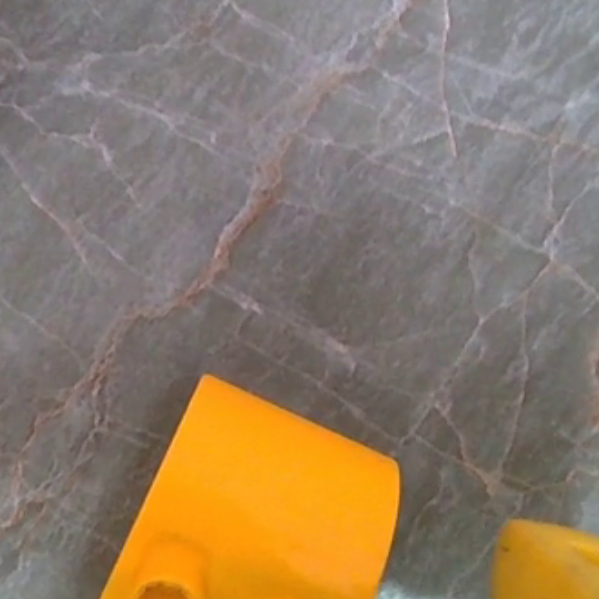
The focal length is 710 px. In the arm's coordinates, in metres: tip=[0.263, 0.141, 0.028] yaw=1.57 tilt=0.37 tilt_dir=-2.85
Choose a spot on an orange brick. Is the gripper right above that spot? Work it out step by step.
Orange brick: at (245, 585)
Spot straight below the gripper: (228, 555)
Offset right in the picture ≈ 0.003 m
Offset up in the picture ≈ -0.001 m
Picture right, in the arm's axes = (cos(yaw), sin(yaw)) = (cos(1.57), sin(1.57)) = (0.001, 1.000)
Picture up, in the arm's axes = (-sin(yaw), cos(yaw)) = (-1.000, 0.001)
Move = offset right × picture right + offset up × picture up = 0.003 × (0.001, 1.000) + (-0.001) × (-1.000, 0.001) = (0.001, 0.003) m
Target = tip + move = (0.263, 0.141) + (0.001, 0.003) = (0.264, 0.144) m
Length of the move = √(0.001² + 0.003²) = 0.003 m
Lined up (within 0.02 m)? 0.003 < 0.02, so yes
